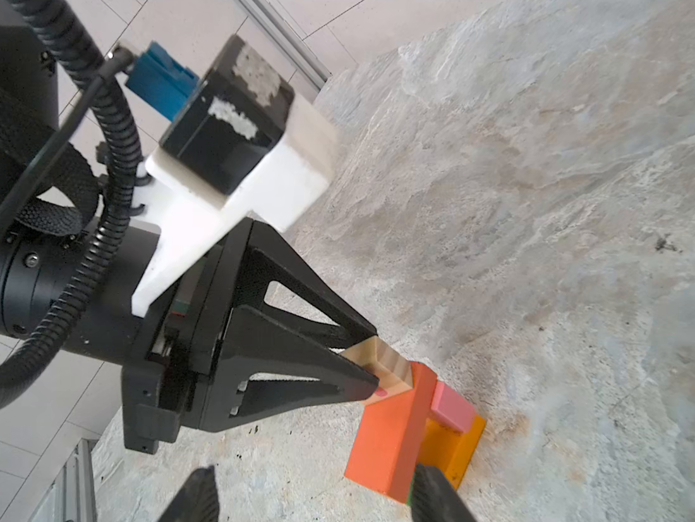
Is the straight-line distance from the robot's fingertips to the orange block at (386, 444) more than 20 cm?
[A] Yes
[B] No
Answer: B
gripper moves left: farther from the tan block at (380, 365)?
[A] No
[B] Yes
Answer: B
If someone slid the tan block at (380, 365) over to the orange block at (386, 444), would it travel up or down in the frame?
[A] down
[B] up
Answer: A
